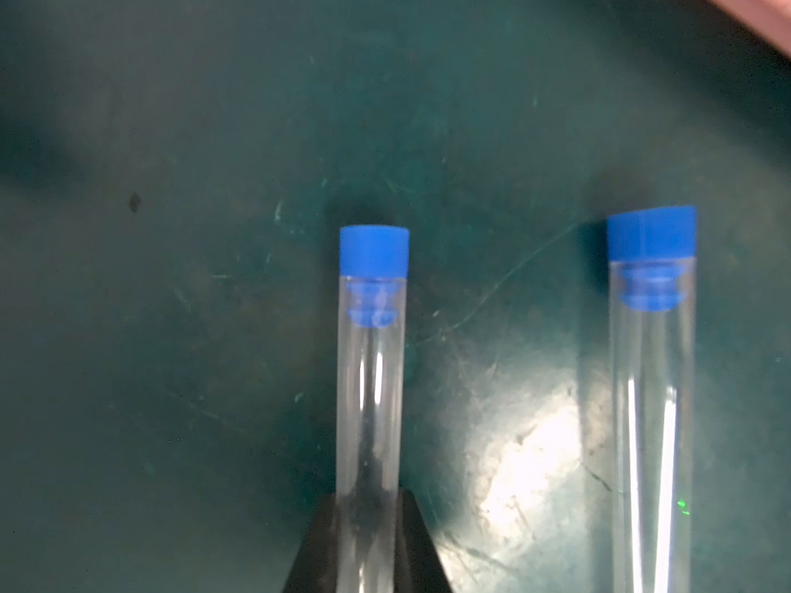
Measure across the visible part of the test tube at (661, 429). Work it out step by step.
Actual size ≈ 1.7 cm
Endpoints: (615, 429), (692, 429)
Size in the image = 692 - 615 = 77 px
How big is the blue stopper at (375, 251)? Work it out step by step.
Actual size ≈ 1.4 cm
Endpoints: (340, 251), (408, 252)
Size in the image = sqrt((408 - 340)^2 + (252 - 251)^2) = 68 px
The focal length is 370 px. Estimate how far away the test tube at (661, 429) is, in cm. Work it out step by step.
Distance from the camera = focal length * actual size / size in the image = 370 * 1.7 / 77 = 8.2 cm
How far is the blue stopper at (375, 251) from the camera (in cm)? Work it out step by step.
Distance from the camera = focal length * actual size / size in the image = 370 * 1.4 / 68 = 7.6 cm
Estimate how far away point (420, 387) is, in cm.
9.0
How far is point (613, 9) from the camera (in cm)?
8.0
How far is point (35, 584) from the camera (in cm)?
9.7
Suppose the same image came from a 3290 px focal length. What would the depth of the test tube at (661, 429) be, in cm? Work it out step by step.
Distance from the camera = focal length * actual size / size in the image = 3290 * 1.7 / 77 = 72.6 cm
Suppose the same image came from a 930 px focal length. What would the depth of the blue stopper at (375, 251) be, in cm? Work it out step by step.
Distance from the camera = focal length * actual size / size in the image = 930 * 1.4 / 68 = 19.1 cm
